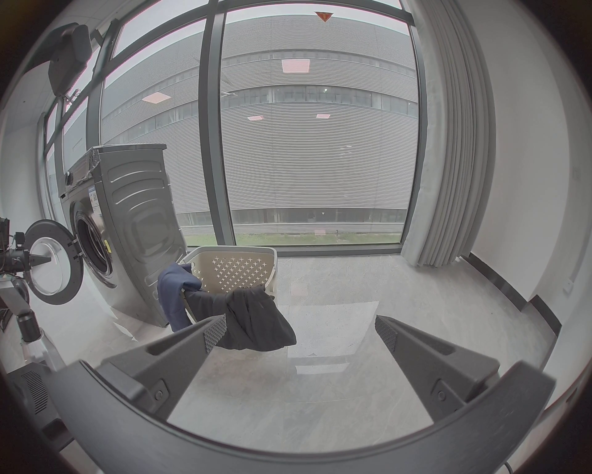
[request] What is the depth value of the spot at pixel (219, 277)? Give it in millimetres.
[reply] 712 millimetres.
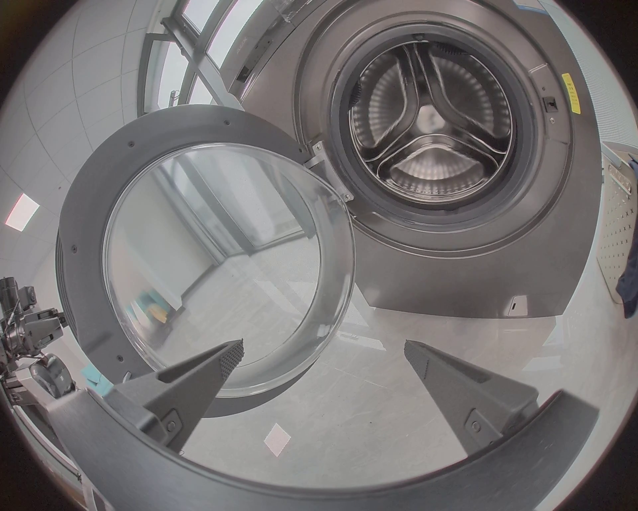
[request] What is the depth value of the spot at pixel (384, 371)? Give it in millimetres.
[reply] 395 millimetres.
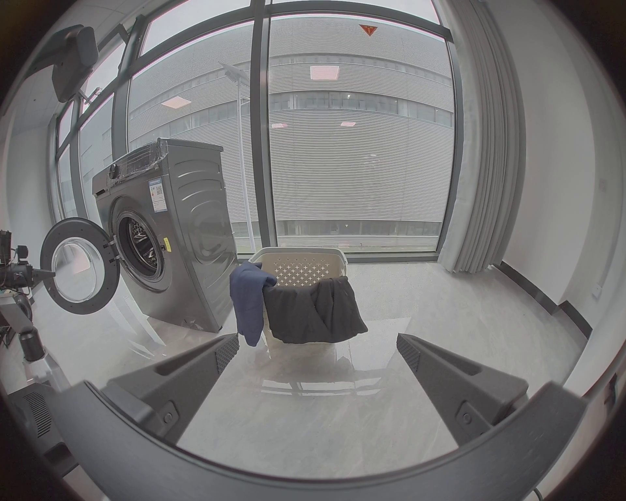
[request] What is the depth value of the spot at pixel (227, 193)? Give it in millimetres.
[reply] 1162 millimetres.
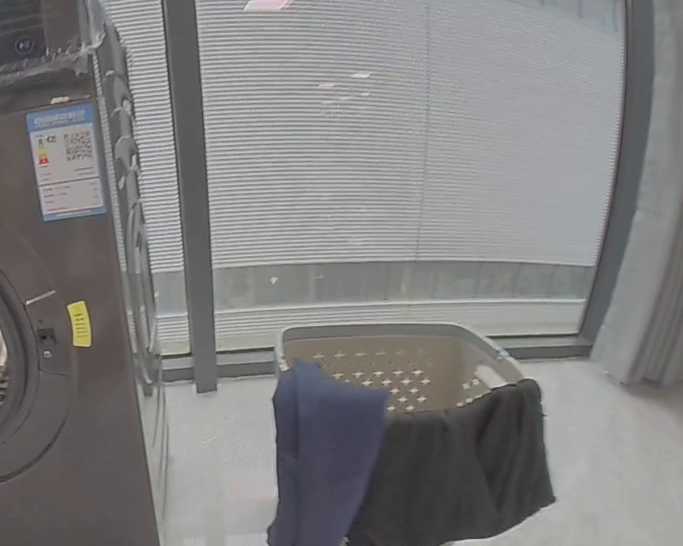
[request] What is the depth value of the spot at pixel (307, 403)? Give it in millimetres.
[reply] 546 millimetres.
